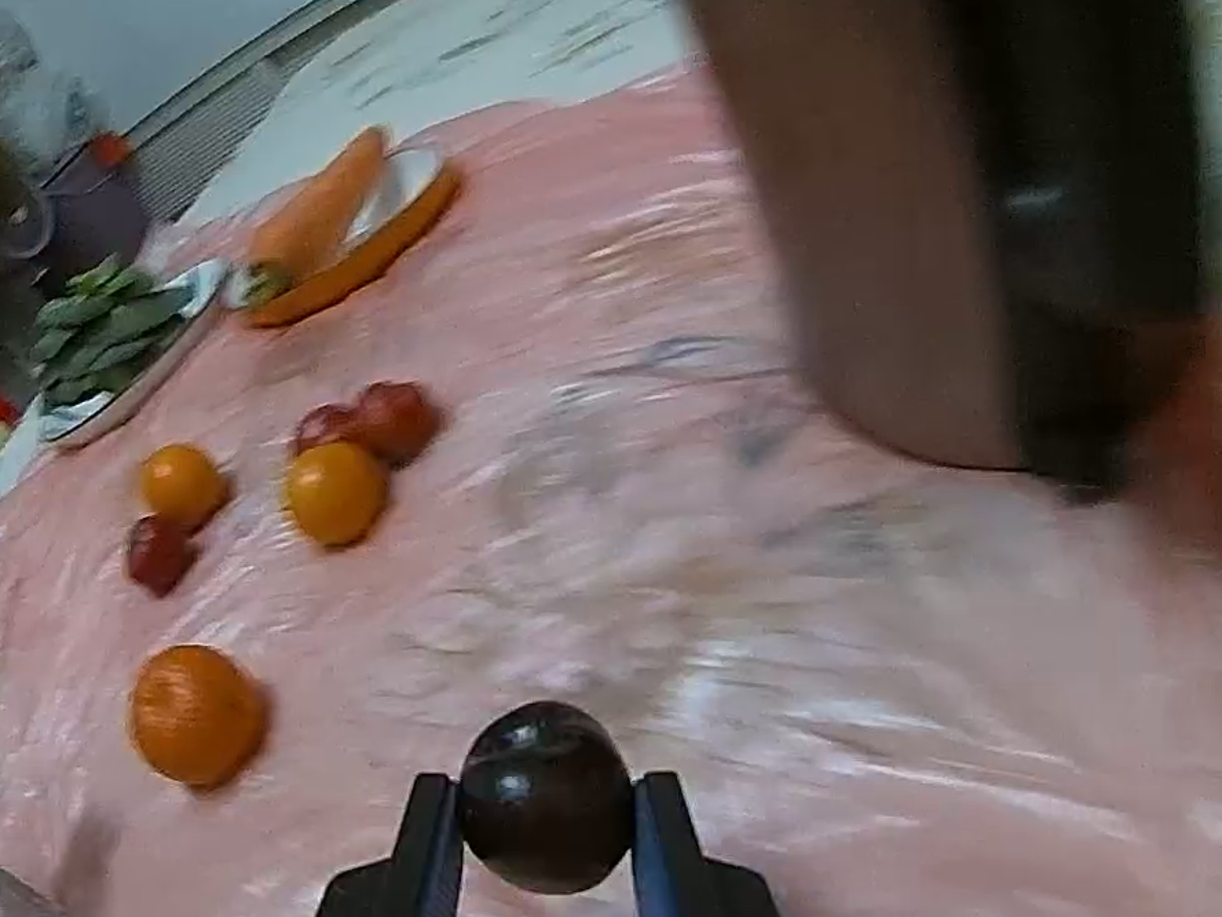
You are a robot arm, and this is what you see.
width (the small orange located at column 333, row 489): 0.037 m.
closest to lens, the small orange located at column 333, row 489 or the pink plastic sheet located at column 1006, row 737: The pink plastic sheet.
